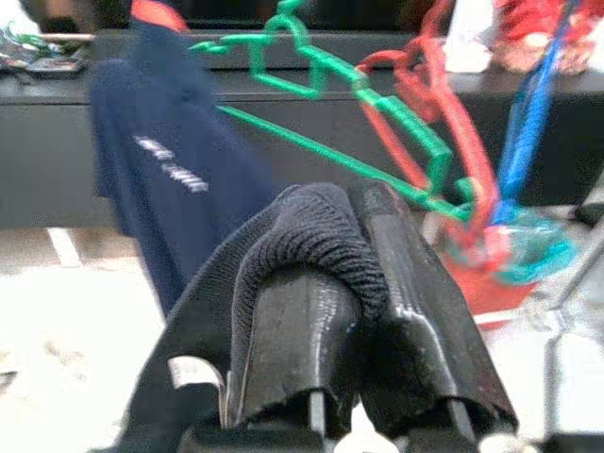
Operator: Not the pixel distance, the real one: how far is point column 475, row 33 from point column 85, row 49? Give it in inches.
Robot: Best guess: 37.7 inches.
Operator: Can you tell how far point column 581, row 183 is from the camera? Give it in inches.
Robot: 42.0 inches.
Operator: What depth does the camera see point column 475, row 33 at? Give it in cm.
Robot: Approximately 98.0 centimetres.
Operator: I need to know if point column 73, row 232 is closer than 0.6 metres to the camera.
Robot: Nope.
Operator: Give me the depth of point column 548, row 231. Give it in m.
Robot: Depth: 0.926 metres.
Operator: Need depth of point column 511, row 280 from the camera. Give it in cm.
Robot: Roughly 81.9 centimetres from the viewpoint.
